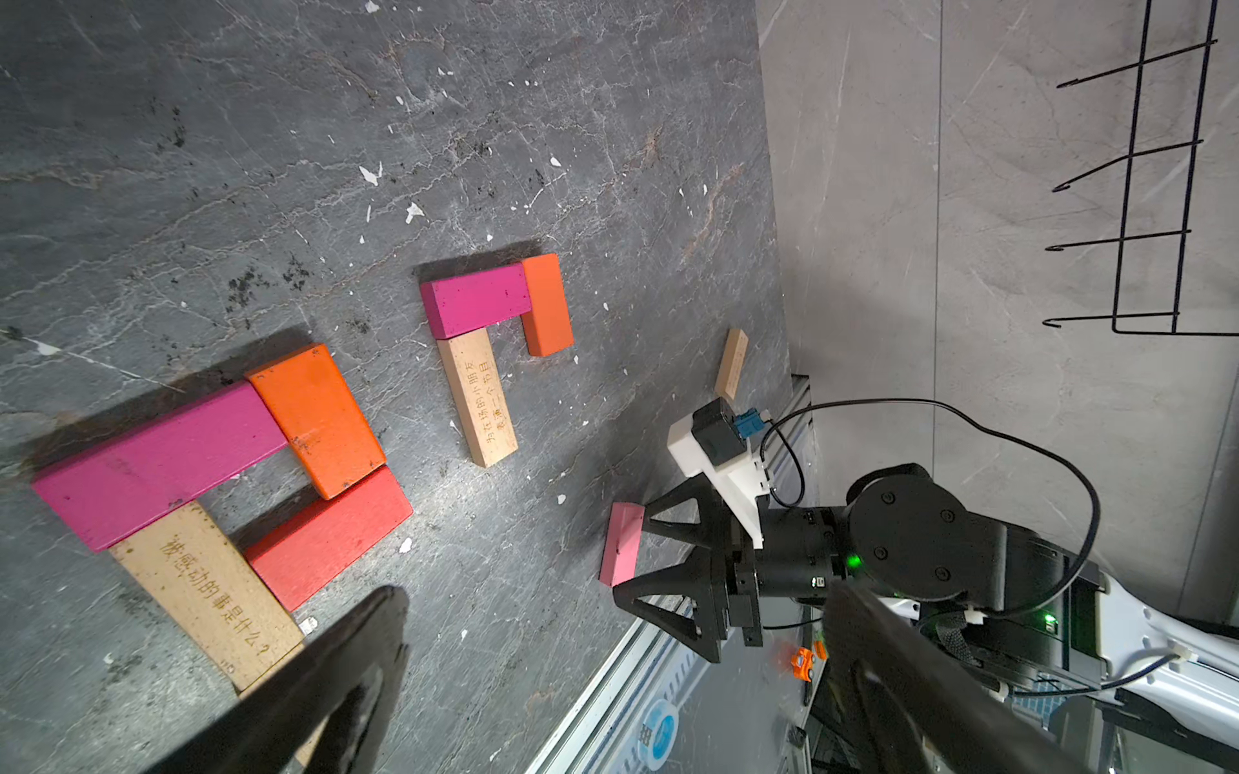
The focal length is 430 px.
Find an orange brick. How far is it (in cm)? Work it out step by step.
Pixel: (307, 396)
Edge pixels: (284, 358), (359, 480)
Apparent size = sqrt((359 - 284)^2 + (480 - 358)^2) = 143 px
Physical size ≈ 5.9 cm
Distance from the camera = focal length * physical size / apparent size = 430 * 5.9 / 143 = 17.7 cm
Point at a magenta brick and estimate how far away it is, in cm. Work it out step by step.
Pixel: (471, 302)
Edge pixels: (426, 313), (527, 289)
Apparent size = sqrt((527 - 426)^2 + (313 - 289)^2) = 104 px
Physical size ≈ 6.0 cm
Distance from the camera = focal length * physical size / apparent size = 430 * 6.0 / 104 = 24.8 cm
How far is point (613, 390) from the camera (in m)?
0.352
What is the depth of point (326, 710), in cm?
7.1
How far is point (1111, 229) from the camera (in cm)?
45.1
